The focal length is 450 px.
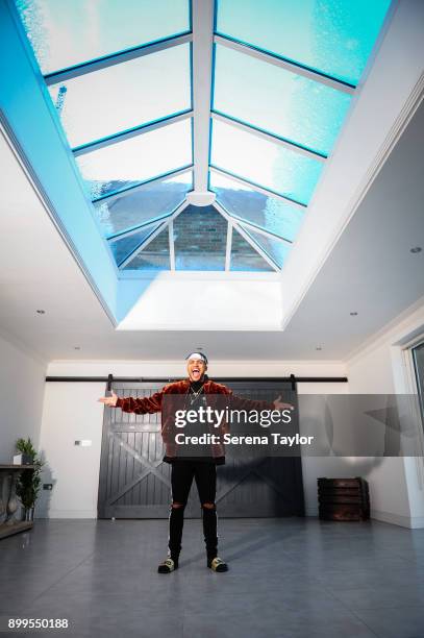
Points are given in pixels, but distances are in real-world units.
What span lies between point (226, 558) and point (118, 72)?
3912 mm

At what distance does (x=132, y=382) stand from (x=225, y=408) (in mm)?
4586

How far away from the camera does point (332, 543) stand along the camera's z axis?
4.37 metres

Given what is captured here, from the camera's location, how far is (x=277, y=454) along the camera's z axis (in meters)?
7.39

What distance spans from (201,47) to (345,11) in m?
1.09

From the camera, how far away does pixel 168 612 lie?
2.24m

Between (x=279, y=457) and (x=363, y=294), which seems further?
(x=279, y=457)

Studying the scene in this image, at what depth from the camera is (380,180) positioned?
10.0 feet

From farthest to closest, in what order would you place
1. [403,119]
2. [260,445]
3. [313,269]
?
[260,445], [313,269], [403,119]

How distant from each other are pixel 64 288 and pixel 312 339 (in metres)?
3.62

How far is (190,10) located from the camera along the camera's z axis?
3178 millimetres

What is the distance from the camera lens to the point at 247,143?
4.45 meters

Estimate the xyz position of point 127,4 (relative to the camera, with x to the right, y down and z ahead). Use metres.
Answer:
(-0.57, -2.11, 3.02)

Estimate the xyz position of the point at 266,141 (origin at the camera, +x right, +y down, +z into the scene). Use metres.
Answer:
(0.52, -1.71, 4.31)

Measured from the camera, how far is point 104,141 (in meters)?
4.04

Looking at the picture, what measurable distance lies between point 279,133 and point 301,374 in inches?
183

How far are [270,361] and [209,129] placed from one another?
14.6 feet

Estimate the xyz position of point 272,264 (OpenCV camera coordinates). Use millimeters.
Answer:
(843, -763, 6262)

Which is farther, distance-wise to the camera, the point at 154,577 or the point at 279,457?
the point at 279,457

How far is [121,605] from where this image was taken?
7.79 feet

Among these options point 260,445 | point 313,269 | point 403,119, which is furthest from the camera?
point 260,445

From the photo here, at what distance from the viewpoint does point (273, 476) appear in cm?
725

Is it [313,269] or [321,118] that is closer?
[321,118]
